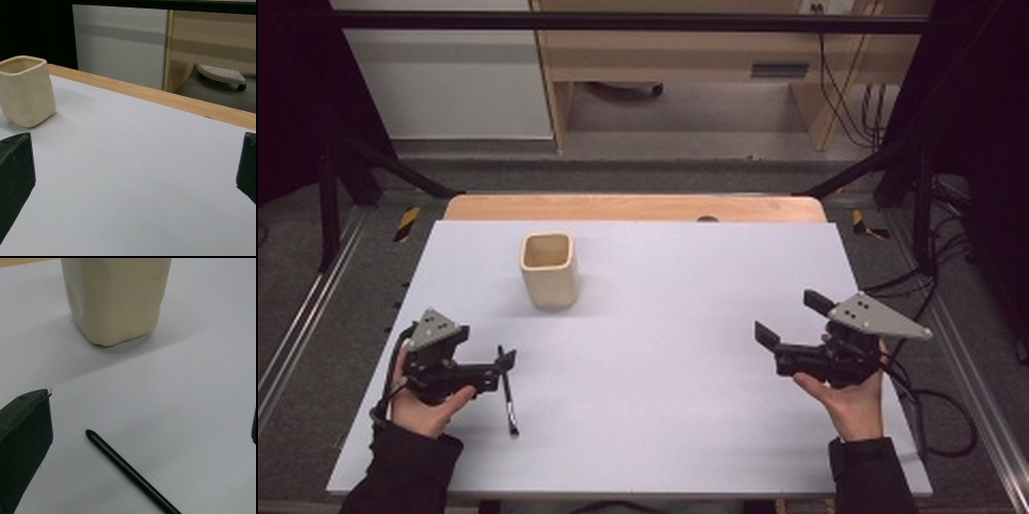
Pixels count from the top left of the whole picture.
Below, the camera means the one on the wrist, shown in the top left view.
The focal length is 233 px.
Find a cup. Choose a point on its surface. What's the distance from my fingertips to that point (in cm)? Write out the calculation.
Where the fingertips would meet: at (133, 141), depth ≈ 11.2 cm
Cup: at (21, 91), depth ≈ 37.5 cm
Ahead = object depth - fingertip depth = 37.5 - 11.2 = 26.3 cm
Right of the fingertips ≈ -16.0 cm
Down from the fingertips ≈ -6.6 cm
Total distance = √(ahead² + right² + down²) = √(26.3² + (-16.0)² + (-6.6)²) = 31.5 cm
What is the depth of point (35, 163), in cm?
34.6
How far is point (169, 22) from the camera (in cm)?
137.3
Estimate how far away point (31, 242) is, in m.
0.248
